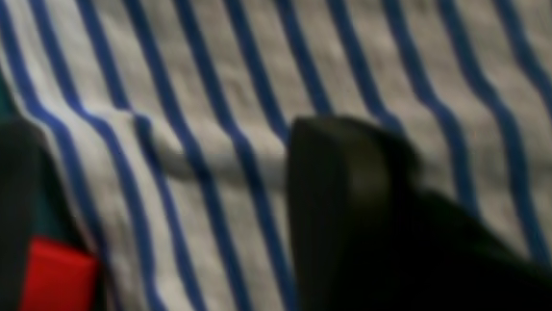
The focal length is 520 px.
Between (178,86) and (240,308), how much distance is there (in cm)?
8.7

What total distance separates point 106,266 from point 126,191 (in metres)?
0.029

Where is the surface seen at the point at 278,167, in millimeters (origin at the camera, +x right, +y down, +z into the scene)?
(0, 4, 195)

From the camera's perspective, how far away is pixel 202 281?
0.189 meters

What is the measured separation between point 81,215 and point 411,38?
13.3 cm

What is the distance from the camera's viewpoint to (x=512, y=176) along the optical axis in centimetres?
20.0

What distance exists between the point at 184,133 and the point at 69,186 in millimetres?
47

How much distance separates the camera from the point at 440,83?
20.2cm

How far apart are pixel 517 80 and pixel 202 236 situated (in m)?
0.123

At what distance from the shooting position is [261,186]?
195 millimetres

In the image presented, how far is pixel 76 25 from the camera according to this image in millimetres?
192

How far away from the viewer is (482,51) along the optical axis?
20.3 centimetres

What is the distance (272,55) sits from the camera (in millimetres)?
199

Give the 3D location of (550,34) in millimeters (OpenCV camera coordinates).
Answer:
(93, -41, 205)

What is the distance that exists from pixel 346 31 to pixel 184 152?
73mm

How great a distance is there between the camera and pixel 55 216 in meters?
0.193

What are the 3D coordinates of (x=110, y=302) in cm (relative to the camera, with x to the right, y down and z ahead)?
(-6.1, 5.4, 18.1)

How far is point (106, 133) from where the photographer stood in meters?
0.175
